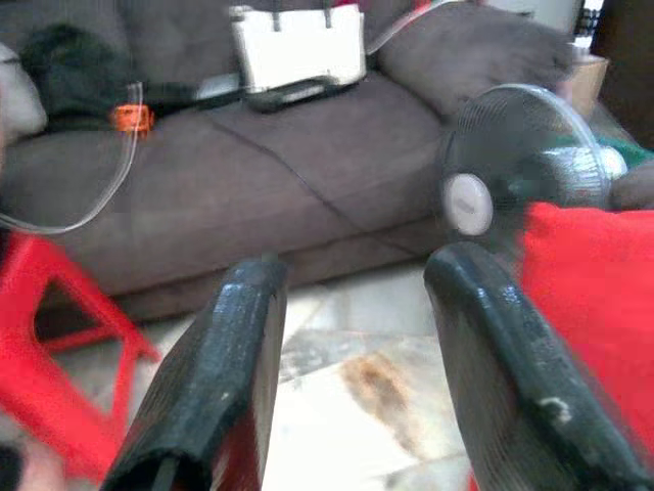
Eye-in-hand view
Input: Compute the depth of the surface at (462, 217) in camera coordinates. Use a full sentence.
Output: From the lens, the surface at (462, 217) is about 68 centimetres away.
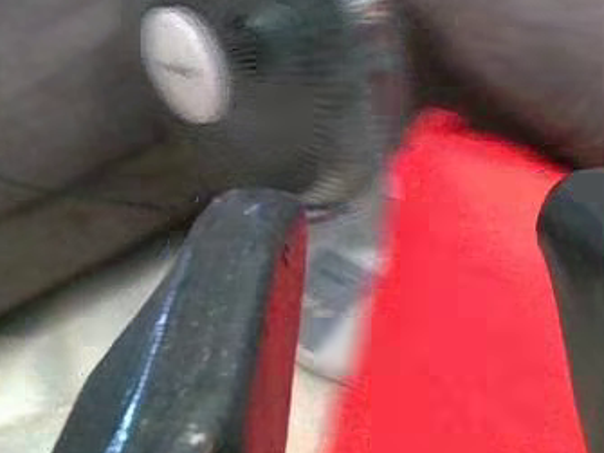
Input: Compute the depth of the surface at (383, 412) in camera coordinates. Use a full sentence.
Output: From the lens, the surface at (383, 412) is about 38 centimetres away.
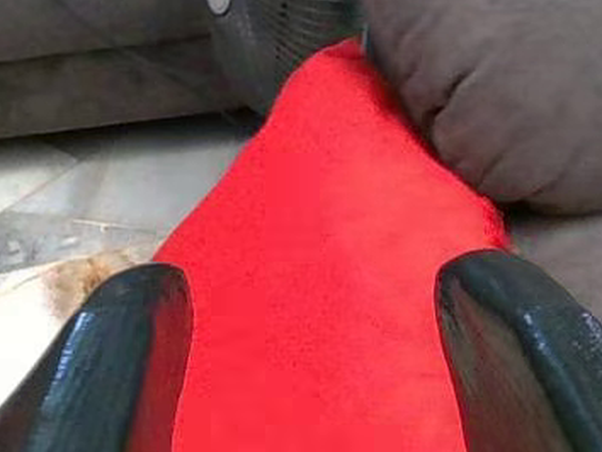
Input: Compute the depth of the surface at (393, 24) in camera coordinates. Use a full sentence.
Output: From the lens, the surface at (393, 24) is about 35 centimetres away.
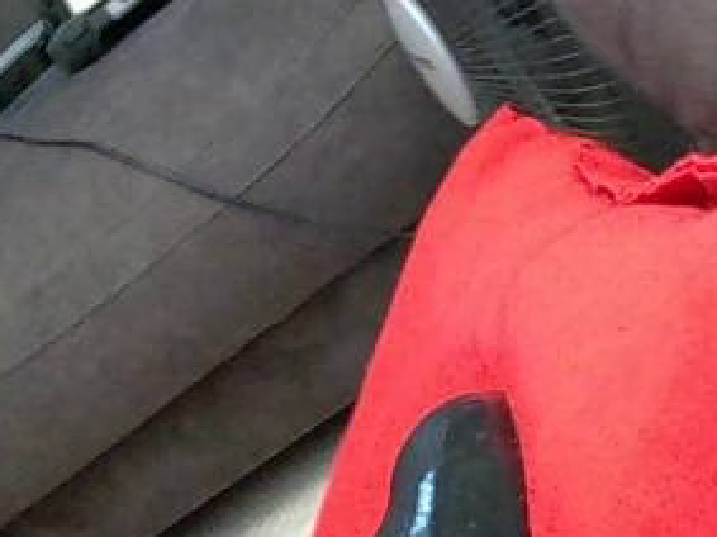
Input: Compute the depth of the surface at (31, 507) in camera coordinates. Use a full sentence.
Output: From the lens, the surface at (31, 507) is about 102 centimetres away.
